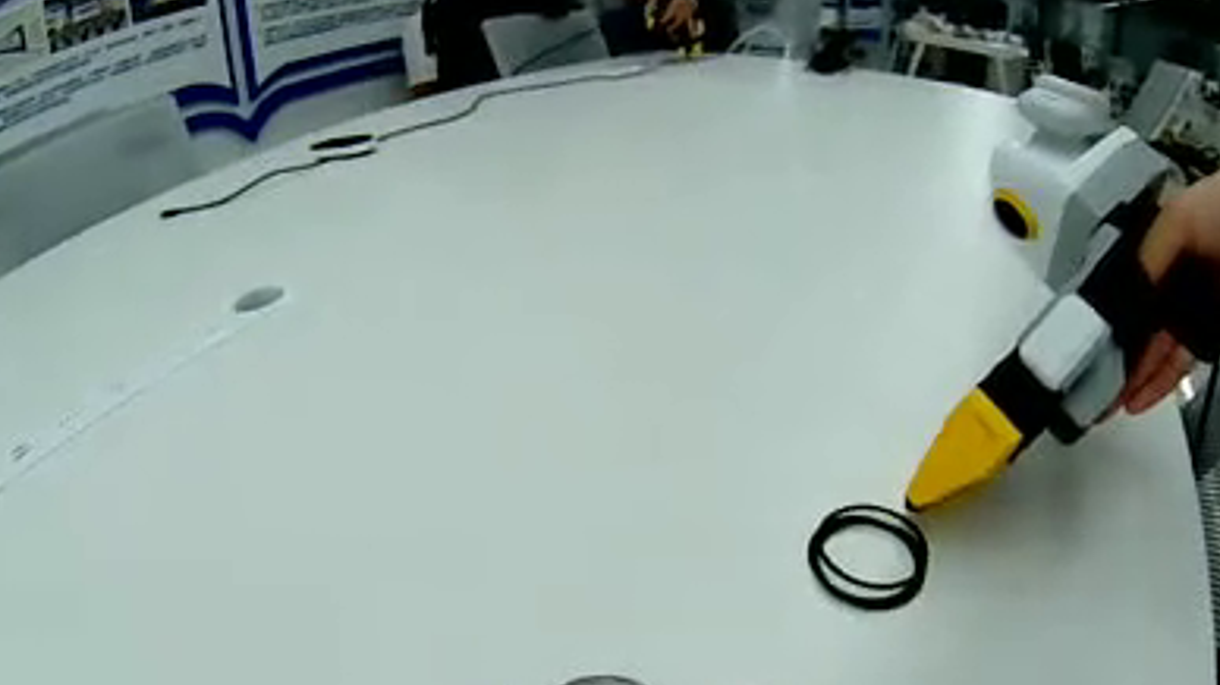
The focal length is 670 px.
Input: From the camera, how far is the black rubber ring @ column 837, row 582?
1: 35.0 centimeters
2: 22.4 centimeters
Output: 2
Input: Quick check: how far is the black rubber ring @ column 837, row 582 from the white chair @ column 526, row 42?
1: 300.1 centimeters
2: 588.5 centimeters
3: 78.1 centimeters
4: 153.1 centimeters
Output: 4
